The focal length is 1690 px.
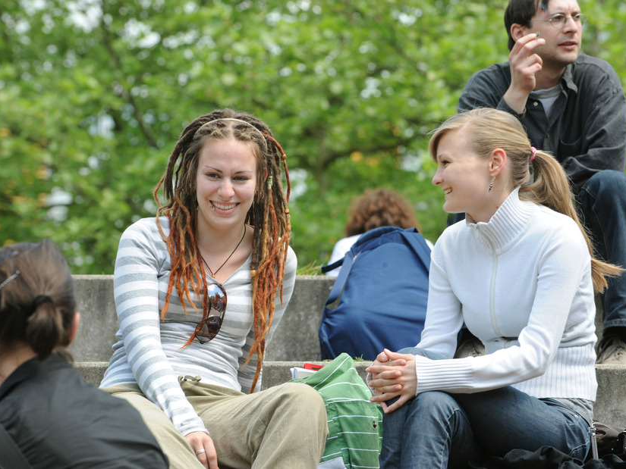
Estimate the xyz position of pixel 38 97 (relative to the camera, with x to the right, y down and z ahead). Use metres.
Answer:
(-3.42, -1.71, 21.06)

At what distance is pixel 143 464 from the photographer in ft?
12.8

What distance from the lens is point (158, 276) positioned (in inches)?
242

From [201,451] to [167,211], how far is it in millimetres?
1595

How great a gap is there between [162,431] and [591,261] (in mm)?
2009

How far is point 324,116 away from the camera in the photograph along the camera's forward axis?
21.7 meters

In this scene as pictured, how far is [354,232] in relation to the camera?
11.3 metres

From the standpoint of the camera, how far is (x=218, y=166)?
630 centimetres

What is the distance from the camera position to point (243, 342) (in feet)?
20.7

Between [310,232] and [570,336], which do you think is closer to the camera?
[570,336]

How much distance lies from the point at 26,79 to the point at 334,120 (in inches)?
177

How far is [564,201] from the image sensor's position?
6190mm

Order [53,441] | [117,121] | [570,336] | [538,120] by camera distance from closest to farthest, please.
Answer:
[53,441] < [570,336] < [538,120] < [117,121]

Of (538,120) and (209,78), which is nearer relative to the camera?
(538,120)

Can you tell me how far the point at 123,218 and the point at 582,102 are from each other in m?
13.1

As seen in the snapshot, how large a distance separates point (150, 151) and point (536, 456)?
16510 millimetres

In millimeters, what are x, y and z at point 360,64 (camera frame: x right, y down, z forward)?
(598, -2171, 21536)

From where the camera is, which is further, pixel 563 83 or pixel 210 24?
pixel 210 24

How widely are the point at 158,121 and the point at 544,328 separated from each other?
717 inches

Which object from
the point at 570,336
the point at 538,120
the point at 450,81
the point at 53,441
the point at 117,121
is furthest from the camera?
the point at 117,121

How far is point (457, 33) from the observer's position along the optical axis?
2051 centimetres

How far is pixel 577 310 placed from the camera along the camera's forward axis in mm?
5717

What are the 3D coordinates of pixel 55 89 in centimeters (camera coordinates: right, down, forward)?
(-332, -187, 2184)
